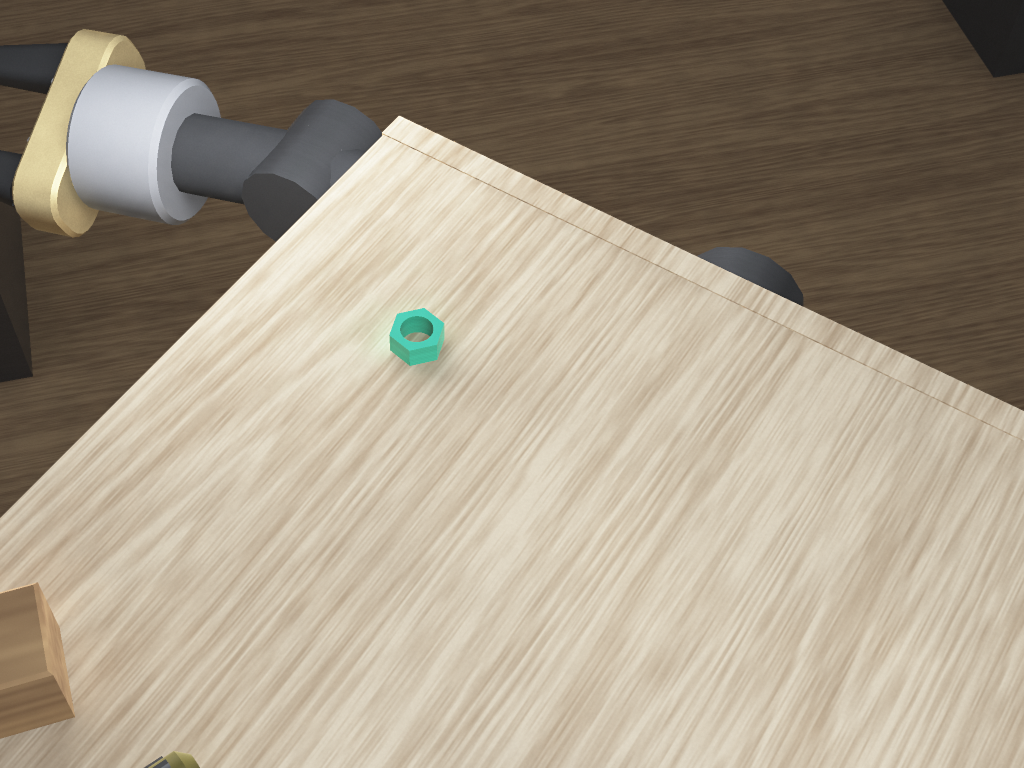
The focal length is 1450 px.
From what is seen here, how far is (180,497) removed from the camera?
13.93 inches

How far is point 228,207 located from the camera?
2.485m

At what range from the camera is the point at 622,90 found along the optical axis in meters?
2.688

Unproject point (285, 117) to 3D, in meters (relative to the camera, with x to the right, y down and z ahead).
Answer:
(-0.409, -0.481, 2.621)

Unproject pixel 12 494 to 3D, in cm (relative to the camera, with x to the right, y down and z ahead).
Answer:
(-73.4, 16.2, 213.2)

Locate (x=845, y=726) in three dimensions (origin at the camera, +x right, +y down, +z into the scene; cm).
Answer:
(7.4, 7.6, 32.3)

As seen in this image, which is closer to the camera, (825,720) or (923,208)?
(825,720)

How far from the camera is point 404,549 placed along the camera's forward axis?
13.66 inches

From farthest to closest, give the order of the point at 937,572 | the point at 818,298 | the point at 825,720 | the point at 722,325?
the point at 818,298 > the point at 722,325 > the point at 937,572 > the point at 825,720

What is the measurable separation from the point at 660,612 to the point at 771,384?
0.075 m

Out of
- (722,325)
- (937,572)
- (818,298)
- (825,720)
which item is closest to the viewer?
(825,720)

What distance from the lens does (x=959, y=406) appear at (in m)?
0.376

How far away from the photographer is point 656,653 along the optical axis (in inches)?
13.09

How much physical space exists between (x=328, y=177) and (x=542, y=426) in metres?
0.352

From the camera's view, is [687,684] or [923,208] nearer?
[687,684]

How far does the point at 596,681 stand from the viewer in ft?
1.076

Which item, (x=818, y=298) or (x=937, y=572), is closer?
(x=937, y=572)

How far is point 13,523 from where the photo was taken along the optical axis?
0.348 metres

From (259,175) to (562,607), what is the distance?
15.92 inches

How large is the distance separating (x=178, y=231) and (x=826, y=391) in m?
2.184

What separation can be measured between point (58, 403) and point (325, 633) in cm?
200.8

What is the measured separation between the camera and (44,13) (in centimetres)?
277.2

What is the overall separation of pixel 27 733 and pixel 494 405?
136 mm
